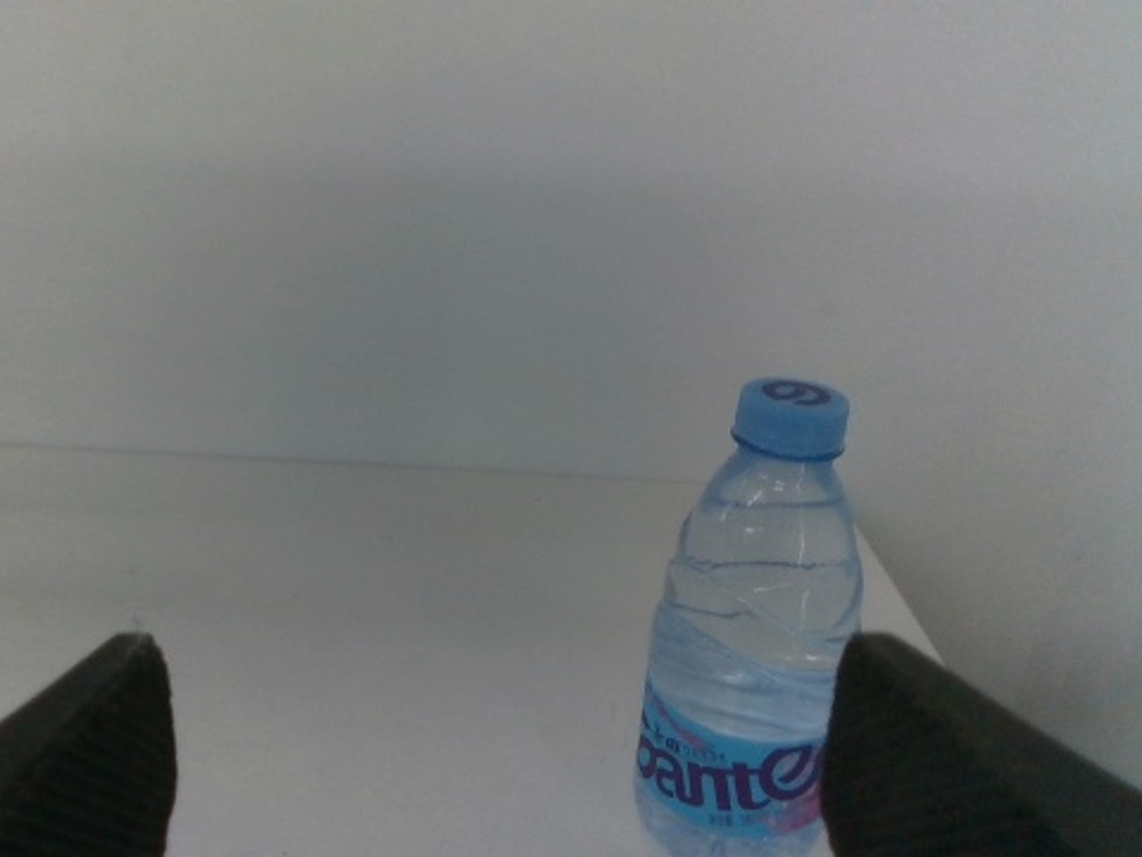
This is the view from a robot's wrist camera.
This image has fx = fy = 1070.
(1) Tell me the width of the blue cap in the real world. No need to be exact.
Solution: 3 centimeters
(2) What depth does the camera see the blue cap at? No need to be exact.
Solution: 31 centimeters
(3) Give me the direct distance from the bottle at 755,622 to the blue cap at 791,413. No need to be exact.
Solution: 7 centimeters
